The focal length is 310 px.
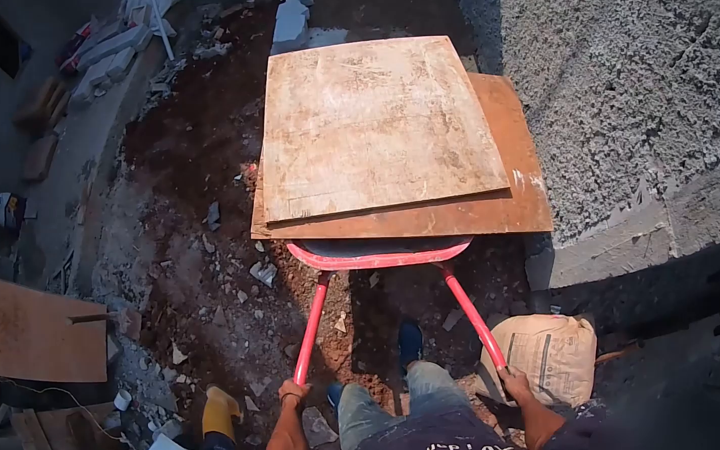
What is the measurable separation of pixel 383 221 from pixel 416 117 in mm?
397

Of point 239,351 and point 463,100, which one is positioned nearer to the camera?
point 463,100

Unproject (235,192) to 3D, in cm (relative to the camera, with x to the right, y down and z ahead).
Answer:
(-67.3, -16.7, 157.2)

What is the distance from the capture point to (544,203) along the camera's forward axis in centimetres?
93.6

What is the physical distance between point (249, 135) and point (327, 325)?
117.9cm

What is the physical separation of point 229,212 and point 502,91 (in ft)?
4.638

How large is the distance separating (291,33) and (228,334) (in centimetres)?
185.2

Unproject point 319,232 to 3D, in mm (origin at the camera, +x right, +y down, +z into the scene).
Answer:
(-123, 23, 949)

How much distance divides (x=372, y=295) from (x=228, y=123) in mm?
1412

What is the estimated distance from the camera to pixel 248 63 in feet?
6.470

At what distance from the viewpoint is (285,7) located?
178.6cm

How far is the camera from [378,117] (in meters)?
1.038

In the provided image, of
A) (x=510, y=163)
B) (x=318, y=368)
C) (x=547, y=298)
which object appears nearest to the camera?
(x=510, y=163)

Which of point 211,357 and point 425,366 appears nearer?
point 425,366

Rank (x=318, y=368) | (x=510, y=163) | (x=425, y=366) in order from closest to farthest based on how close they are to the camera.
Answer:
(x=425, y=366) < (x=510, y=163) < (x=318, y=368)

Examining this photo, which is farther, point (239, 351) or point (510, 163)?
point (239, 351)

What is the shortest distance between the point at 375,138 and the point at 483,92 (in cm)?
50.2

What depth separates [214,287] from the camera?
1503 millimetres

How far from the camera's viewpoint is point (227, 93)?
190.3cm

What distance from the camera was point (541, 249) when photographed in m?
1.114

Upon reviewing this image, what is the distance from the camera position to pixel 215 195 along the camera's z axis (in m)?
1.593

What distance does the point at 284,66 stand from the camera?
1149 mm

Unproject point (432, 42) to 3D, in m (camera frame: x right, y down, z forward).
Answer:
(0.319, -0.788, 1.154)
